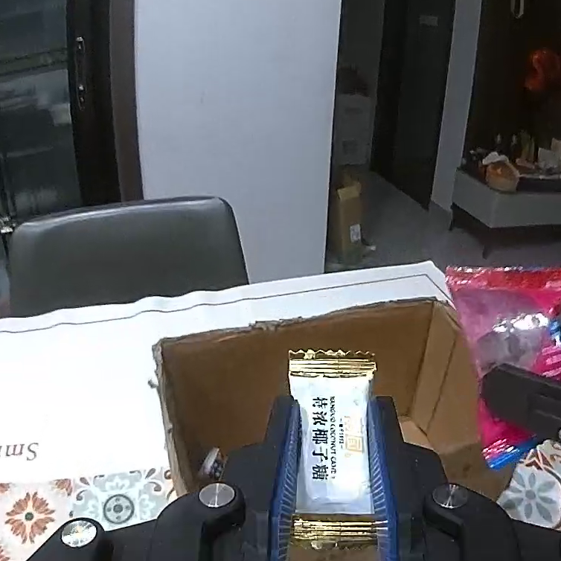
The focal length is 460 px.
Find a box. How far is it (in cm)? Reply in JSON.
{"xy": [347, 196], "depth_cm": 154.2}
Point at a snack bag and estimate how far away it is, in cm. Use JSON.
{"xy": [509, 309], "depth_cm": 16.3}
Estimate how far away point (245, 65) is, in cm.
117.7
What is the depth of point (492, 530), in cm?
6.8
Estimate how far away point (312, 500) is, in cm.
11.2
